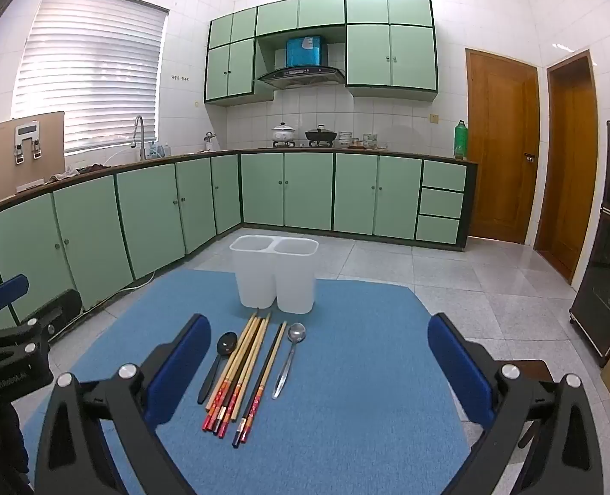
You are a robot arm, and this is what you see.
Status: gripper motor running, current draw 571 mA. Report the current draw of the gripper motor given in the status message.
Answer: The gripper motor's current draw is 571 mA.
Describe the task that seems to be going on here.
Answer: The robot seems to be sorting utensils into the white two-part container.
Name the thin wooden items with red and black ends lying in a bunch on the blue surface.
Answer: They are chopsticks.
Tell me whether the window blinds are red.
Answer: No, the window blinds are white.
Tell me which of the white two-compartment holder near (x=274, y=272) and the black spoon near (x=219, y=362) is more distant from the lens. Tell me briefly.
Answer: The farther one is the white two-compartment holder.
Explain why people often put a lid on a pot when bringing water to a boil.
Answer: A lid traps heat and steam, so the water boils faster.
